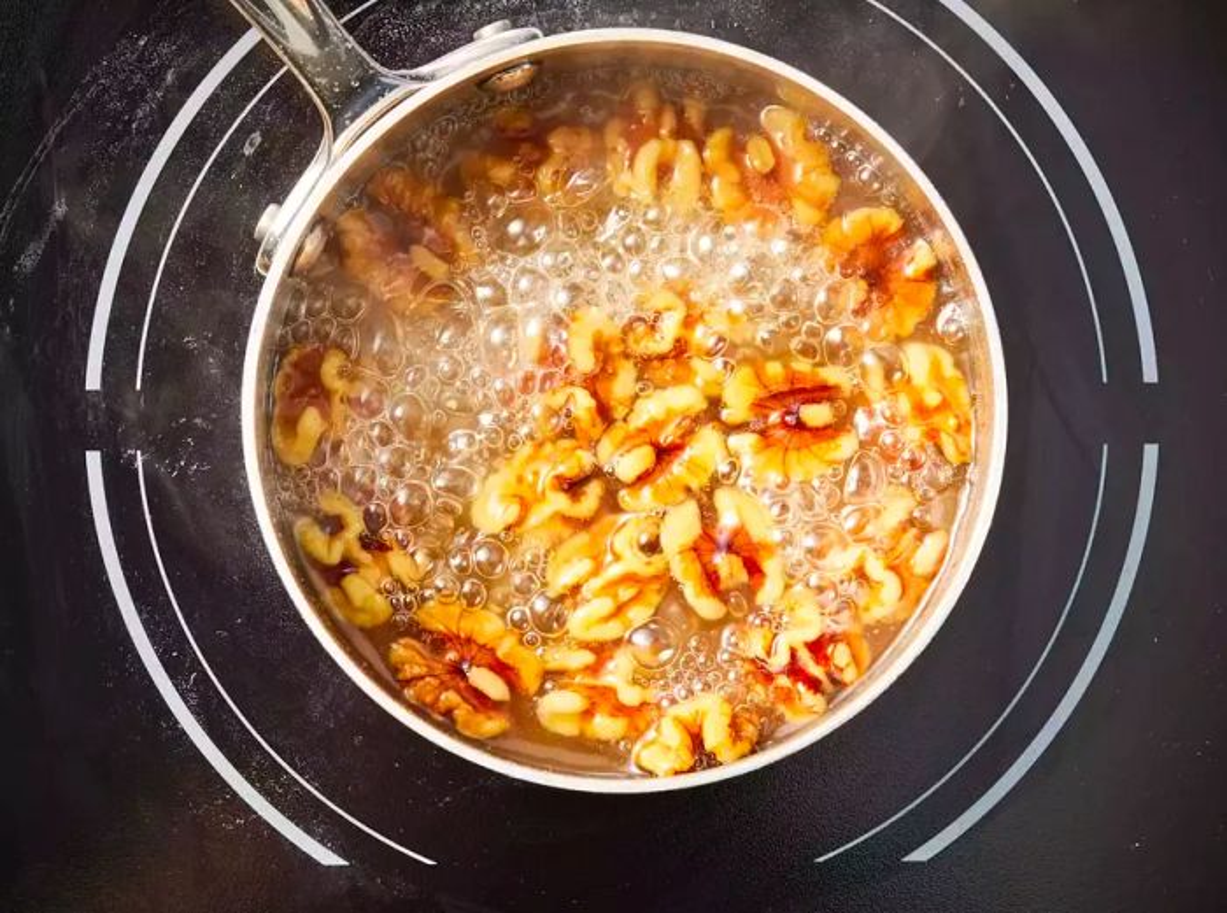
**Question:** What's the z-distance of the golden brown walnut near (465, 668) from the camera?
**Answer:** about 39 cm

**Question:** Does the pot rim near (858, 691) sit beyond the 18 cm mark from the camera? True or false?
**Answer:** true

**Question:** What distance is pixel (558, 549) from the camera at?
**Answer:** about 39 cm

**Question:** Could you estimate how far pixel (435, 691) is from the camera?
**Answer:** about 39 cm

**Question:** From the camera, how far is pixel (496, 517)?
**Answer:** about 38 cm

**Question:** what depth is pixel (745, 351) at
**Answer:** about 39 cm

